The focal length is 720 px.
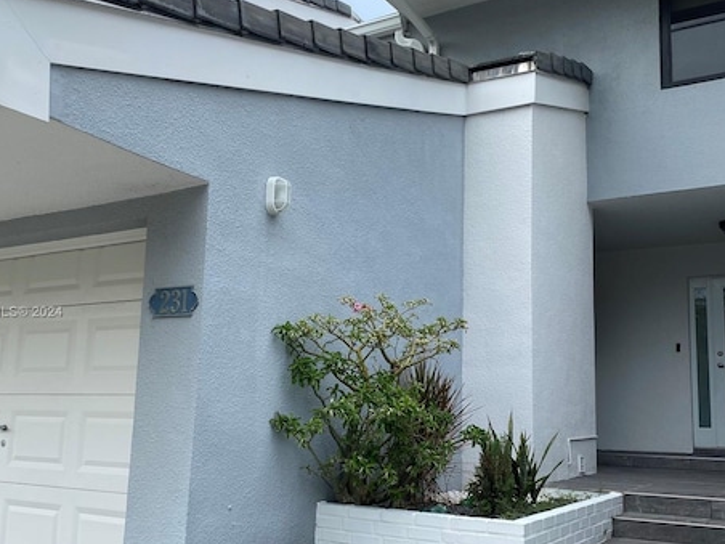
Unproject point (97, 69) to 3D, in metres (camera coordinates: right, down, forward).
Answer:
(-1.39, -1.06, 3.87)

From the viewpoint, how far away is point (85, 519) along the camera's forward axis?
207 inches

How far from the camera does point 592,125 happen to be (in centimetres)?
805

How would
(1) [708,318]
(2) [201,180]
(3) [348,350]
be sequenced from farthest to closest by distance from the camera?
(1) [708,318] > (3) [348,350] > (2) [201,180]

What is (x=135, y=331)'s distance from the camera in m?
5.37

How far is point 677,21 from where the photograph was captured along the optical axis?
312 inches

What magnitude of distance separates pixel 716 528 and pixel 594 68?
504 centimetres

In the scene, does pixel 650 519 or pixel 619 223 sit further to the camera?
pixel 619 223

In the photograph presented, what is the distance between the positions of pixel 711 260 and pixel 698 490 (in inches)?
158

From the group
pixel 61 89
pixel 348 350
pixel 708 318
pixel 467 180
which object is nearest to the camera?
pixel 61 89

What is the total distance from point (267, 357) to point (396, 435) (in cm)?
115

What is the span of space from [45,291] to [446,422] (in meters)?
3.47

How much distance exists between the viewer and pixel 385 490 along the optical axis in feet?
17.6

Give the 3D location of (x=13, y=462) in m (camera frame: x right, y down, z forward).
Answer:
(-2.84, 1.56, 5.84)

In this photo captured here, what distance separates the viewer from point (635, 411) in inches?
379

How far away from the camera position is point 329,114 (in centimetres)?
572

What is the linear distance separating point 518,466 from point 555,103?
3912mm

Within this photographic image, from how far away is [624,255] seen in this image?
10.2 m

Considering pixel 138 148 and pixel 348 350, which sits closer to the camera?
pixel 138 148

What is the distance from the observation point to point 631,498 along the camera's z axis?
625 cm

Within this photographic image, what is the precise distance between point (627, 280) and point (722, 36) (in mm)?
3516

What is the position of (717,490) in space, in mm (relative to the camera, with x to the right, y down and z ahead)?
(3245, 1993, 6454)

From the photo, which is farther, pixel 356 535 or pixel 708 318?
pixel 708 318
